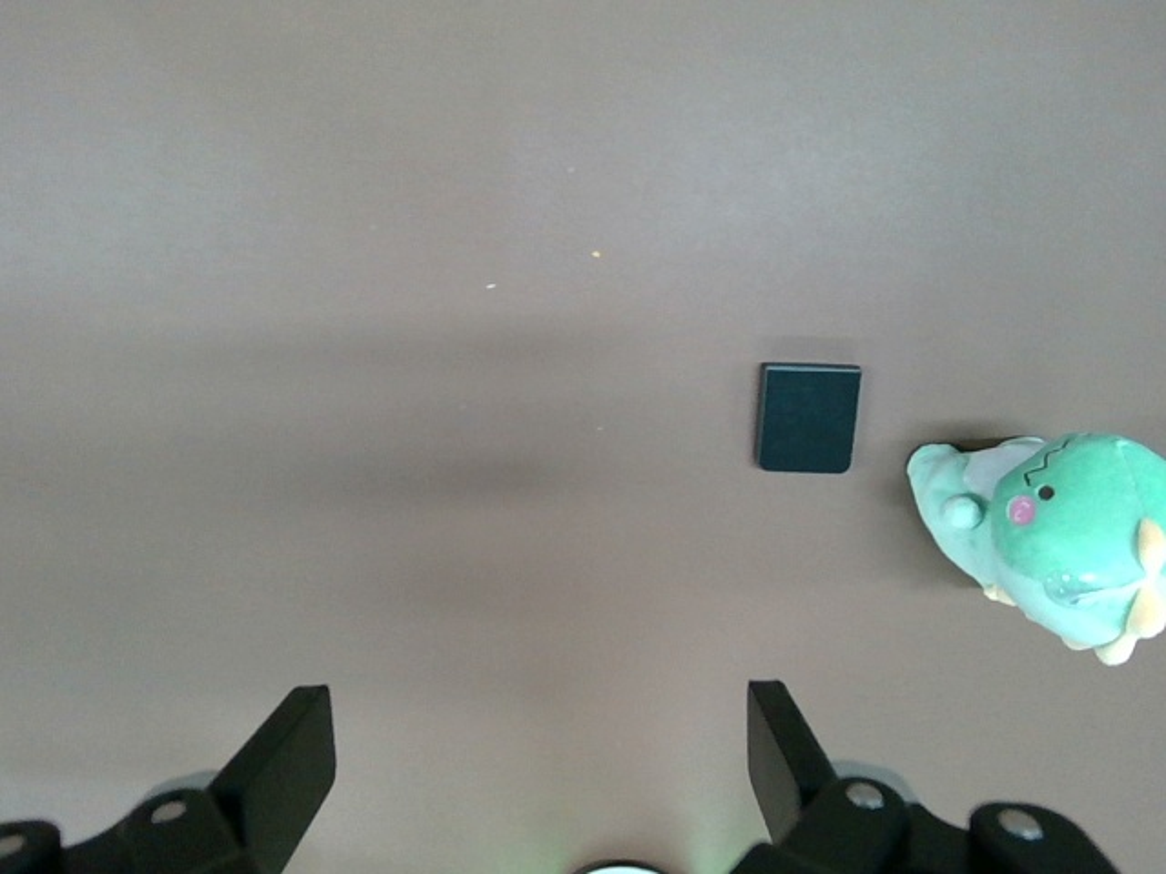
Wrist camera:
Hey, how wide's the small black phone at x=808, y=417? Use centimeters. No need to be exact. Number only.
8
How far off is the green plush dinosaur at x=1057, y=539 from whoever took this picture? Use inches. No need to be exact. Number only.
15
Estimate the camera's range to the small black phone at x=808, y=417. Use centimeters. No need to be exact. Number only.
54
